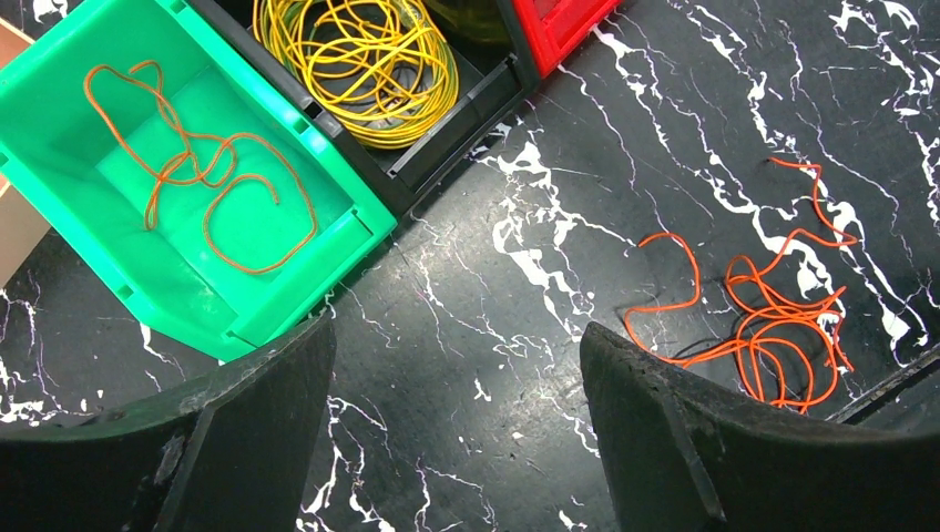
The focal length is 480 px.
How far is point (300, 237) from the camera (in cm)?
29.9
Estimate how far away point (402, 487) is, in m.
0.291
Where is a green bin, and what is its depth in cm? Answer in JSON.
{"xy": [223, 309], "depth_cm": 28.4}
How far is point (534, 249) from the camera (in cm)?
30.6
